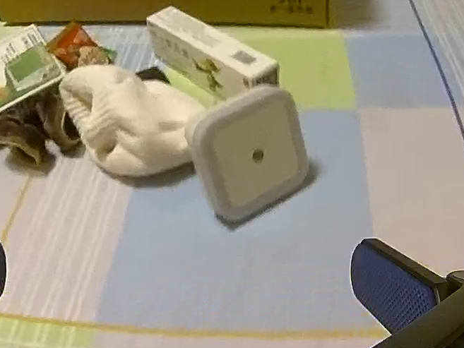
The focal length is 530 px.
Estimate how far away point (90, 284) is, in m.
0.285
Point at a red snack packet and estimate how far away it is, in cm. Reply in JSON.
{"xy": [78, 46], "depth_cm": 41.3}
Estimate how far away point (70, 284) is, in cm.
28.7
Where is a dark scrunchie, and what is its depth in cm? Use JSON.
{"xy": [34, 130], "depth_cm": 35.7}
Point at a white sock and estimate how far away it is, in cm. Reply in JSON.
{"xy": [135, 126], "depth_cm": 32.0}
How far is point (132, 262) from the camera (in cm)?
29.4
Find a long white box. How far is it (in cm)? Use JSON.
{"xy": [212, 53], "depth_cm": 37.5}
